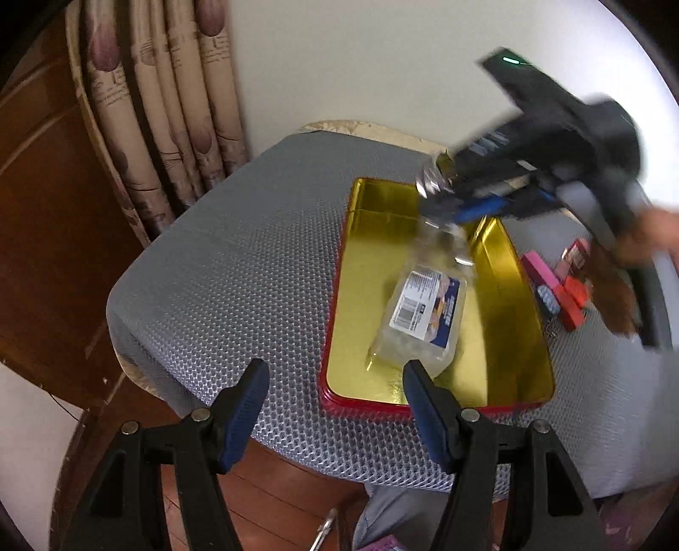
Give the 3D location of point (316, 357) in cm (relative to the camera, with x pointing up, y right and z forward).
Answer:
(-5.7, -1.6, 21.7)

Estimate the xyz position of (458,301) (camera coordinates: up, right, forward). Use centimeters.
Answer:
(-0.9, 9.9, 19.6)

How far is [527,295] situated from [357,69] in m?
0.550

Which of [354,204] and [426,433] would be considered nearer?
[426,433]

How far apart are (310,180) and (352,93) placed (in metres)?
0.307

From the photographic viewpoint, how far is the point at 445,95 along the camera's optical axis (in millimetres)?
389

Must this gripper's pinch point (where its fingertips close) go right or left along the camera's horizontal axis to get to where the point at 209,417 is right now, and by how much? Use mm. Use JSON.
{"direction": "left", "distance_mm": 41}

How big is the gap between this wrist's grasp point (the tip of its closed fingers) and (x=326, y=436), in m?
0.093

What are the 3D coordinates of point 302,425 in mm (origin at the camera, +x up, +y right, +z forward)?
(-106, -26, 184)

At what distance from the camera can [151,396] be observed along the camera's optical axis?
2.158 feet

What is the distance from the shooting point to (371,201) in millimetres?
285

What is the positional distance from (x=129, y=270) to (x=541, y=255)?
589 mm

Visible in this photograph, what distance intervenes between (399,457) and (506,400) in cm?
10.8

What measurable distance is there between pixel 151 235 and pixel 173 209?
0.097 metres

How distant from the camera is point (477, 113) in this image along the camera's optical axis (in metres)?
0.387

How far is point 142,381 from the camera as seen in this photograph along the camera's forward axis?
1.251ft

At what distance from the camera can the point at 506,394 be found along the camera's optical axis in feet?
0.610

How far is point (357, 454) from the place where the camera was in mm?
171

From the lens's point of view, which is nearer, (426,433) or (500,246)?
(426,433)

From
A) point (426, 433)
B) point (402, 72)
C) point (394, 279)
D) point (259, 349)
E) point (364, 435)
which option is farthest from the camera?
point (402, 72)

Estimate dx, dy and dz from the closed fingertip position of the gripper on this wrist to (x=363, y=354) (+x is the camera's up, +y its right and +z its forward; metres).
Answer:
(-0.021, 0.024, 0.089)

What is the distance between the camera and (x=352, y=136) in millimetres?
485

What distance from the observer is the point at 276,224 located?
31.3 cm

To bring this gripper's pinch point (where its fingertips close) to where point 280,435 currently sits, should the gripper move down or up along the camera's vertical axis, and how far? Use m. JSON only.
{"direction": "down", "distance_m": 0.079}

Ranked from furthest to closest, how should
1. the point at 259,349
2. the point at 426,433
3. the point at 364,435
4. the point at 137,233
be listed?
the point at 137,233 → the point at 259,349 → the point at 364,435 → the point at 426,433

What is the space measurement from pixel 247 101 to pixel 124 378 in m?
1.004

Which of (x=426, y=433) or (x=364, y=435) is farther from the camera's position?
(x=364, y=435)
